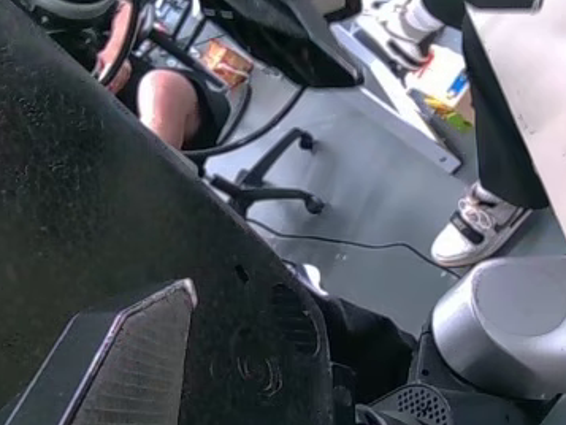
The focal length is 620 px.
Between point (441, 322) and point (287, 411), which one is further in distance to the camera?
point (441, 322)

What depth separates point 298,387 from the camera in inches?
8.16

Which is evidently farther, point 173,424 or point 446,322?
point 446,322

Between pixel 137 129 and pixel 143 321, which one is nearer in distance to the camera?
pixel 143 321

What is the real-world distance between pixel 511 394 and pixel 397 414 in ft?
0.272

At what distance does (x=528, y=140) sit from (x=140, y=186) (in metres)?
0.141

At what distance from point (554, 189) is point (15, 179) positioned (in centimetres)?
16.5

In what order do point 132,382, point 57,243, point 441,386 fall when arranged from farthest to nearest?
point 441,386 > point 57,243 > point 132,382

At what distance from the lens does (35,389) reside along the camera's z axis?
0.232ft

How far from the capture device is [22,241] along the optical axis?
0.163 metres

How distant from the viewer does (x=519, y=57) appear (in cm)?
25.9

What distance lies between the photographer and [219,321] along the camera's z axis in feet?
0.640

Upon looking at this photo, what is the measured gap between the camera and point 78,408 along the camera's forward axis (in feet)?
0.221

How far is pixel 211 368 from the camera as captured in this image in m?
0.184

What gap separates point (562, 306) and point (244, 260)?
0.748ft

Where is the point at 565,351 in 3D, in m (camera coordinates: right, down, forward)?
(0.163, 0.080, 0.338)

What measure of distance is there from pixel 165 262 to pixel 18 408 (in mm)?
124

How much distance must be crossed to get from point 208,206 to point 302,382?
6.8cm

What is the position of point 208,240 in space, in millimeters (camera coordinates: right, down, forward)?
(-24, 9, 209)

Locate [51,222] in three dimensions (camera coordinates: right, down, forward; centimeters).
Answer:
(-6.0, 0.3, 17.1)

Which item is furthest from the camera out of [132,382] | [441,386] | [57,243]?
[441,386]

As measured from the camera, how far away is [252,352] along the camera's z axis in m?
0.199

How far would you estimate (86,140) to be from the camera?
0.634ft
